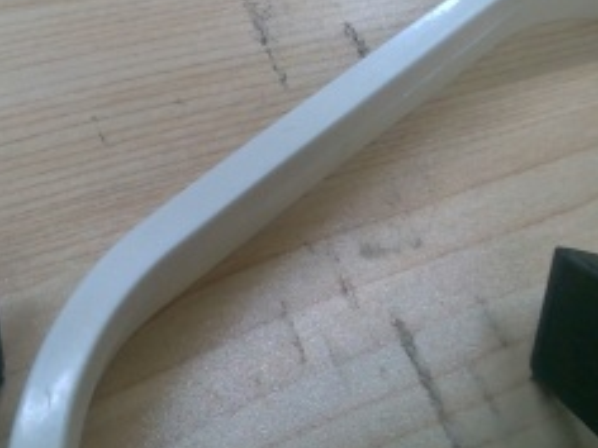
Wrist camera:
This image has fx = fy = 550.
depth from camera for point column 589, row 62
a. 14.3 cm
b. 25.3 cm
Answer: a
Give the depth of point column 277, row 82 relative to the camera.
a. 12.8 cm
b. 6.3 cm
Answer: a
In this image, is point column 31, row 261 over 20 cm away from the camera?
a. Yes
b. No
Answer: b
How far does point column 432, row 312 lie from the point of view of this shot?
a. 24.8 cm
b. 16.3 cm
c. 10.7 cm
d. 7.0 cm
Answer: c
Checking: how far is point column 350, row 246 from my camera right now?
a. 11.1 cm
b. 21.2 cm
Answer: a
